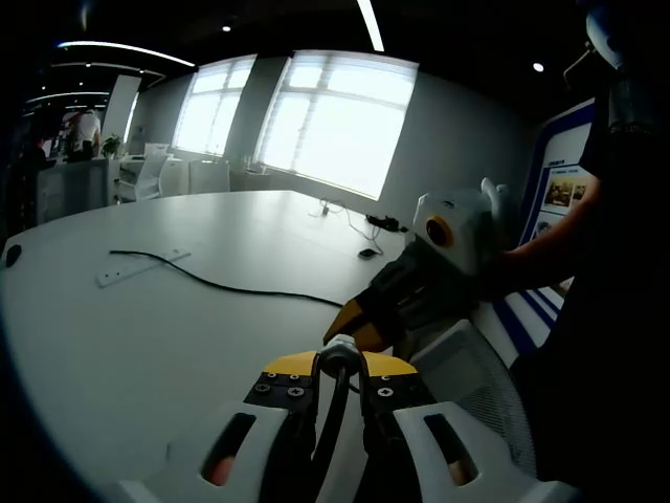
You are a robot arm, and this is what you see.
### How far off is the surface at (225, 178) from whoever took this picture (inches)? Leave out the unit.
72.1

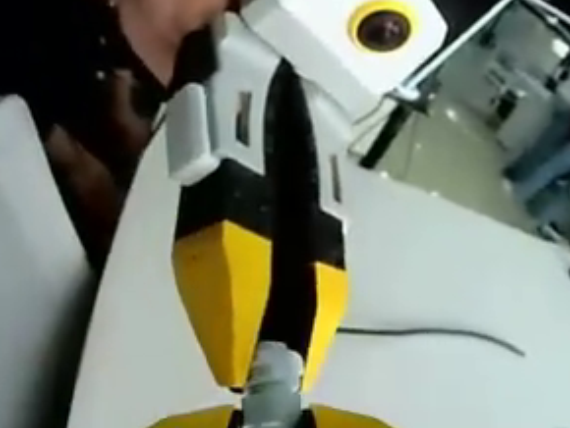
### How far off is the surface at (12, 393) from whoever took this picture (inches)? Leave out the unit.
9.2

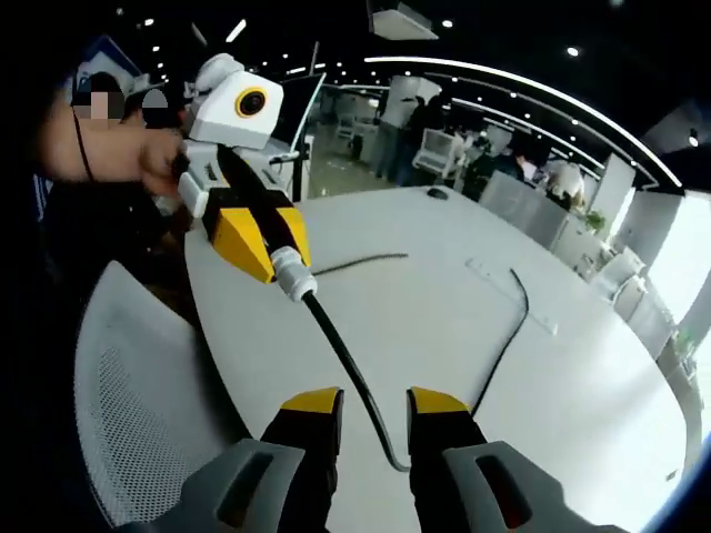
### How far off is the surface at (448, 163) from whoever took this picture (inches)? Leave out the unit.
101.5

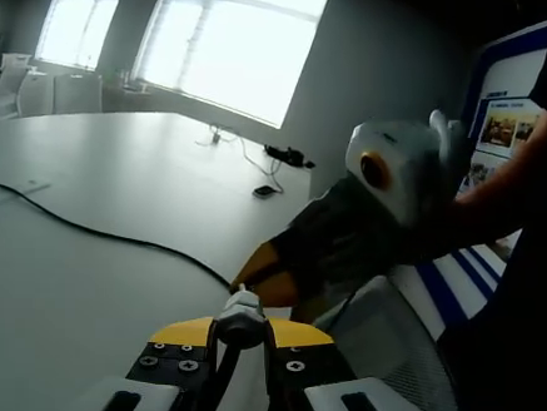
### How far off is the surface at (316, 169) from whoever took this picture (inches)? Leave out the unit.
95.7

